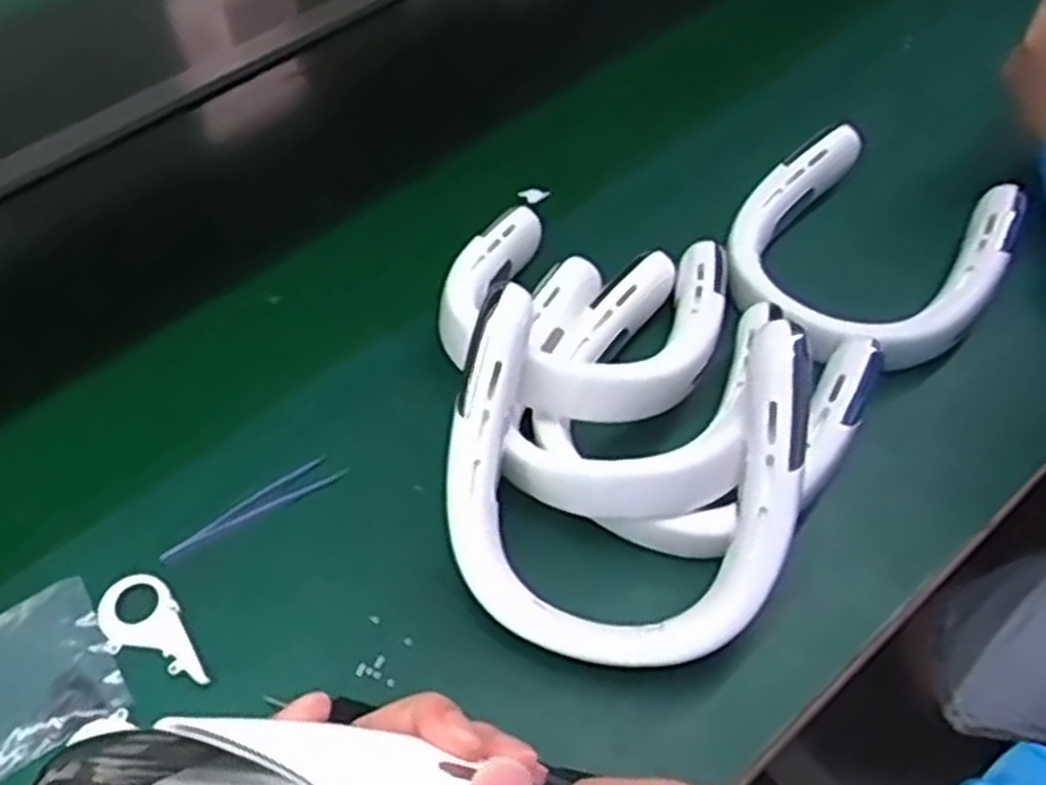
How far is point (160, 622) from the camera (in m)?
0.570
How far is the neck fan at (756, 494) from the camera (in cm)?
53.0
